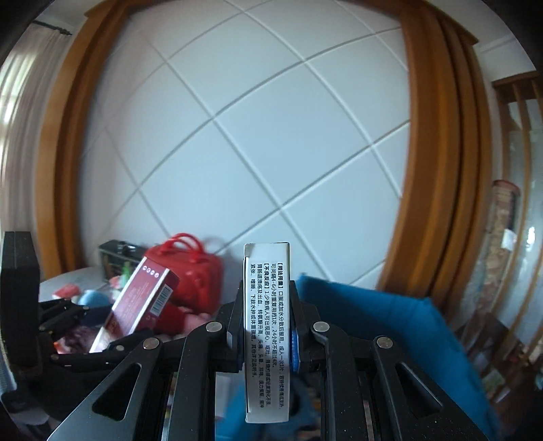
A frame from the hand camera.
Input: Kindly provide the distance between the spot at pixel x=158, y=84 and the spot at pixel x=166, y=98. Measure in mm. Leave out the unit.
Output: 102
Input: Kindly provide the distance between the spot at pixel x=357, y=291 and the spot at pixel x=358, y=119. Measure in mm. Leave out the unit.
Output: 601
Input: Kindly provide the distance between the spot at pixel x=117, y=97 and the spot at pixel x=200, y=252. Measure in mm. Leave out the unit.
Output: 867
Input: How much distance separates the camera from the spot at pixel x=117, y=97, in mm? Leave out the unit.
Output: 656
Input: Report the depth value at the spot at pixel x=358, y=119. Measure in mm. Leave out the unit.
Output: 646
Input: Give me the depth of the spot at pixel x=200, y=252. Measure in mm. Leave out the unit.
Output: 706
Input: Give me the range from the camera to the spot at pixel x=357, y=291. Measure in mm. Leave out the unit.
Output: 519
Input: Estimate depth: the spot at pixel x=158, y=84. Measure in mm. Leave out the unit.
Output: 647
